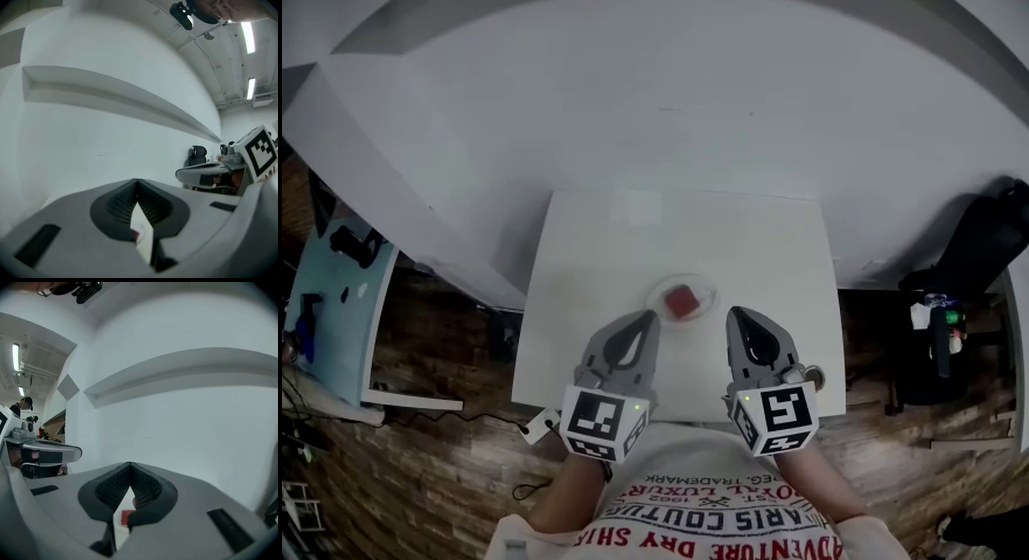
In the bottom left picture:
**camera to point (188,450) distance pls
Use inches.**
It's roughly 16.5 inches from the lens.

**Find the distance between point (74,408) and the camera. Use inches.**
About 26.1 inches from the camera.

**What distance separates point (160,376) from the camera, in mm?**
About 522 millimeters from the camera.

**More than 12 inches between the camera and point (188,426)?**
yes

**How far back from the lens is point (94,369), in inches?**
24.5 inches.

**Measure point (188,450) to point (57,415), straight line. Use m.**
About 1.930 meters.

